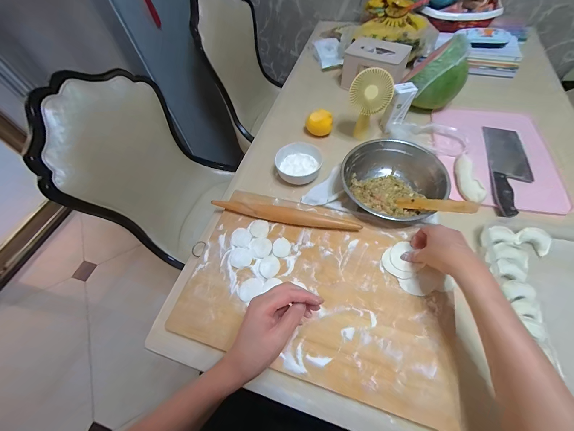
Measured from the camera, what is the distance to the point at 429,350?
370 mm

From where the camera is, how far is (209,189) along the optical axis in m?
0.919

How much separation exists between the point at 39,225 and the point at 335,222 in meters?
1.480

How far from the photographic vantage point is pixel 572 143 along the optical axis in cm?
64.4

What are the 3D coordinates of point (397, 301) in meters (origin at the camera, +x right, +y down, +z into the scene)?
(0.187, 0.146, 0.411)

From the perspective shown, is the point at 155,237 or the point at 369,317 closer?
the point at 369,317

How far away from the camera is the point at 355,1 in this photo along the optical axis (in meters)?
0.999

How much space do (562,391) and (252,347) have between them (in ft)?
1.037

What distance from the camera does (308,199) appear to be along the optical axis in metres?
0.547

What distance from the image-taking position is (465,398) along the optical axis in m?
0.366

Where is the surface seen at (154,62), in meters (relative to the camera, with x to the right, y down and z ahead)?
(-0.476, -0.546, 0.866)

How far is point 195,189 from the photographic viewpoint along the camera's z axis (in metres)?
0.894

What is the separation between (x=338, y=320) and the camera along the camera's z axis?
0.403 m

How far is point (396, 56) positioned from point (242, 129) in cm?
61.0

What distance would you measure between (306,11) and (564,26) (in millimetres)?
970

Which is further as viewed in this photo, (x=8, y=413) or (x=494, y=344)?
(x=8, y=413)

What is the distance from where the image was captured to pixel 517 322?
27.8cm

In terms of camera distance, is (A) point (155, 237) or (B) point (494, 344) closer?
(B) point (494, 344)

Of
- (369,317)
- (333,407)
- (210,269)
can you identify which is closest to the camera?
(333,407)

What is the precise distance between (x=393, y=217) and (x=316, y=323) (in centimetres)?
23.9

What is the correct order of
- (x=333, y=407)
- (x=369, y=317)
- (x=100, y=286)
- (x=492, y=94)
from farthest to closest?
(x=100, y=286) → (x=492, y=94) → (x=369, y=317) → (x=333, y=407)

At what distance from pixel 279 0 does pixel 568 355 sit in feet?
4.704

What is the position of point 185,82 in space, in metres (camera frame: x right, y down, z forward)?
(-0.446, -0.583, 1.064)
